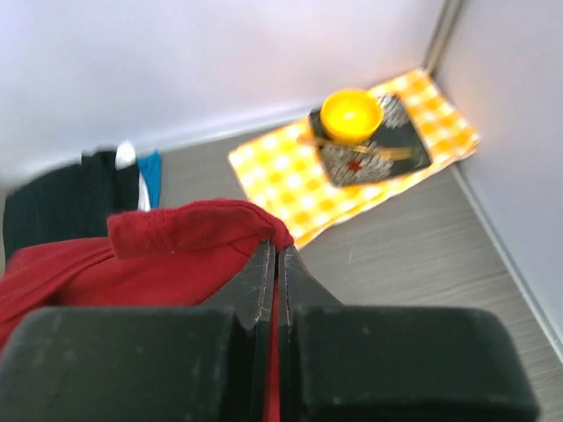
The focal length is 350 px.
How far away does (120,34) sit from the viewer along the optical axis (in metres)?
0.515

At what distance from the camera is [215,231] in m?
0.164

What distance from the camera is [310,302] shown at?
0.082 metres

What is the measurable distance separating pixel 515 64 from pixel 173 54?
1.739 feet

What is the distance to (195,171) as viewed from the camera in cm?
67.6

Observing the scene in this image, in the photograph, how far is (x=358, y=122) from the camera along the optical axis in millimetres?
643

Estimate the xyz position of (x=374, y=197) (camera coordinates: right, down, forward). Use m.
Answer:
(0.161, -0.023, 0.607)

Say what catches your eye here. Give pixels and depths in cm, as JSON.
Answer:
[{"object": "checked cloth", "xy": [290, 176], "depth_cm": 64.6}, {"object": "dark plate", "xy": [412, 141], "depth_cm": 64.8}, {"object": "yellow bowl", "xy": [351, 114], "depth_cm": 65.4}]

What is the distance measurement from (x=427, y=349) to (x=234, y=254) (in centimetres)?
14.0

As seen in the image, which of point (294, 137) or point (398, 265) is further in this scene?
point (294, 137)

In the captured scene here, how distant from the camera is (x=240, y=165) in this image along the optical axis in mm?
665

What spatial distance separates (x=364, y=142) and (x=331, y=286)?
0.285m

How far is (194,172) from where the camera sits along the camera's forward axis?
26.63 inches

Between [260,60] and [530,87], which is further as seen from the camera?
[260,60]

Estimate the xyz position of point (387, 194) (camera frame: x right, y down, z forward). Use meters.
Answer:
(0.185, -0.028, 0.610)

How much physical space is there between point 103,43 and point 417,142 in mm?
556

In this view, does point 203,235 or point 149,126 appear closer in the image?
point 203,235

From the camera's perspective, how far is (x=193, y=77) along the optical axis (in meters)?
0.609
